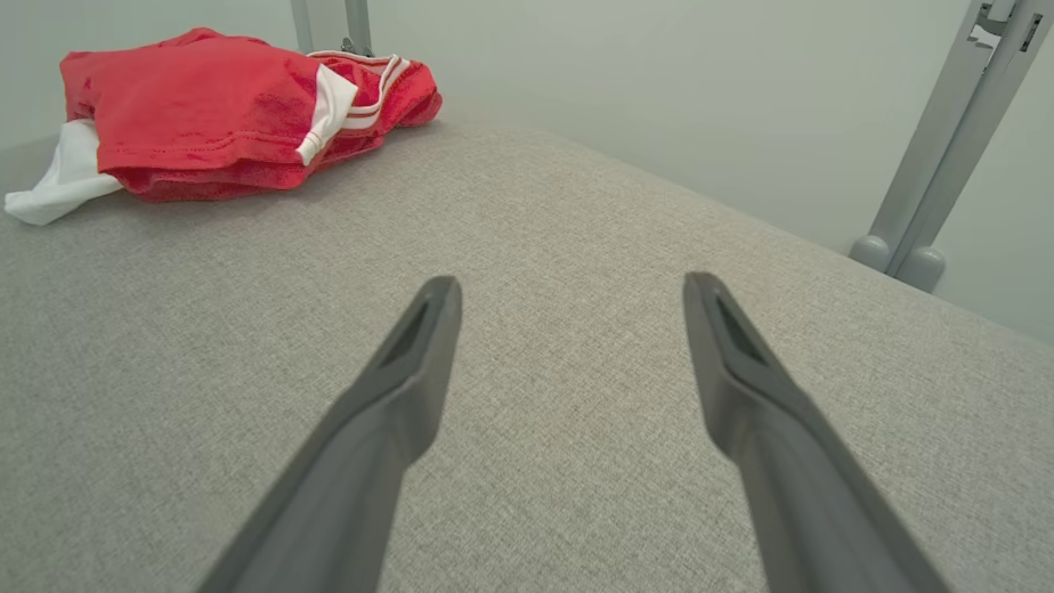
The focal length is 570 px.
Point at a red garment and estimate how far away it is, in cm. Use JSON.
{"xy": [200, 98], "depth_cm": 33.2}
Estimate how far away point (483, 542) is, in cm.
19.3
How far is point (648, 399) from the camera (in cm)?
24.6
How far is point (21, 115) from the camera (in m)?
0.752
